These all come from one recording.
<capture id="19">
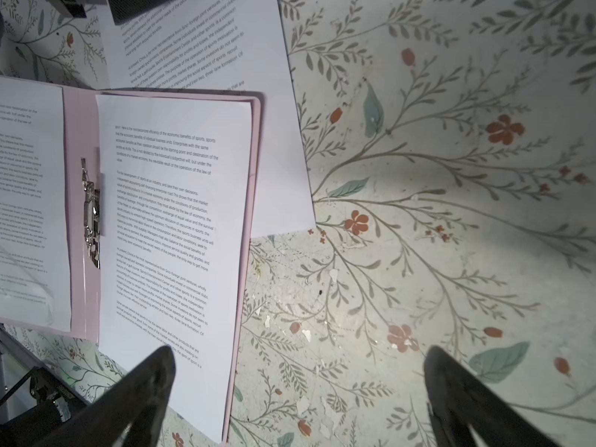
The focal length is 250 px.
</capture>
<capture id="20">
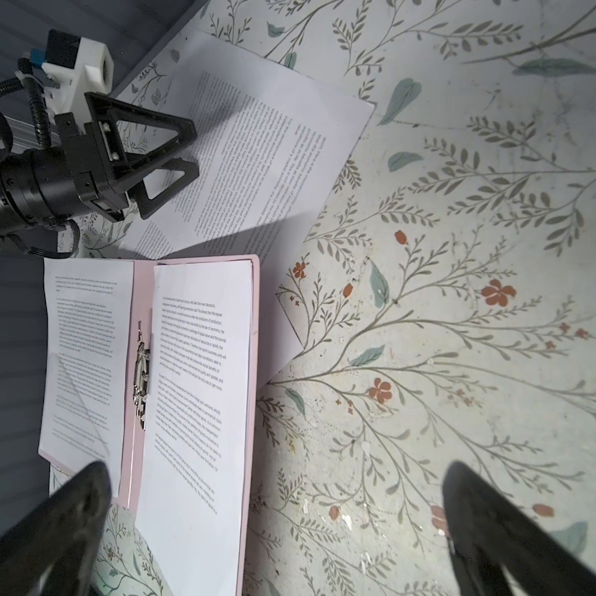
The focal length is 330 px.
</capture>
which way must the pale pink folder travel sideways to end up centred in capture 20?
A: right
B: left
A
